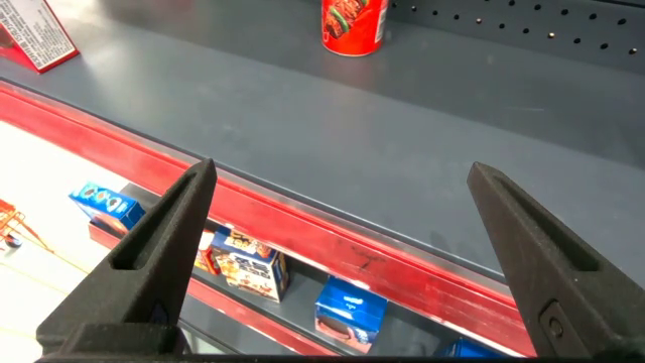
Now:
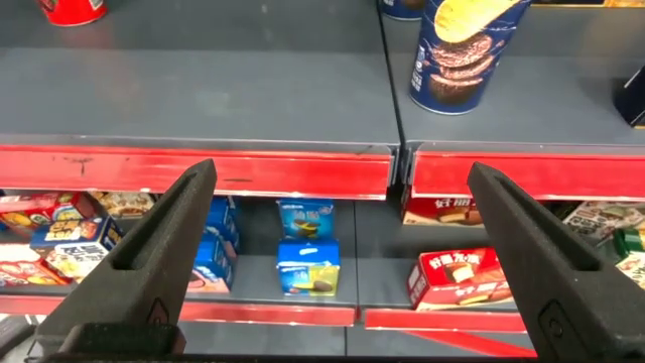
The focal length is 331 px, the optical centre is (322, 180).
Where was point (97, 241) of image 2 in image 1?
[269, 264]
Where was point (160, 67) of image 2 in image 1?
[446, 138]
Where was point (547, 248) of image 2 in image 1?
on the gripper
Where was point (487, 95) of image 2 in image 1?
out of view
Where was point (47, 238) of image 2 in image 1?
[227, 242]
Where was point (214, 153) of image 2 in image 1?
hidden
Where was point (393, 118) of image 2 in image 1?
out of view
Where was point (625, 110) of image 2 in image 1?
out of view
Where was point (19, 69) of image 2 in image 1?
[300, 102]
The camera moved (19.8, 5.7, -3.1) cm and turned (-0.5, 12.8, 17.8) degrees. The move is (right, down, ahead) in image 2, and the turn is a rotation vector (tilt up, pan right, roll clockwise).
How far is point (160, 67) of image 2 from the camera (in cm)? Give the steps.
In image 1: (446, 138)
Lens distortion: small
Corrected for the turn = (446, 138) rotated by (0.5, -12.8, -17.8) degrees = (350, 114)
Shift in x = 350 - 160 = 190 px
Pixels from centre = 350 - 322 = 28 px
Depth = (focal length * move right - pixels from centre * move ahead) / shift = (331 * 19.8 - 28 * (-3.1)) / 190 = (6553.8 - (-86.8)) / 190 = 6640.6 / 190 = 35.0 cm
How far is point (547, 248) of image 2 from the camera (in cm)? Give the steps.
In image 1: it moves with the camera, so can't triangulate
Estimated depth ≈ 8.3 cm
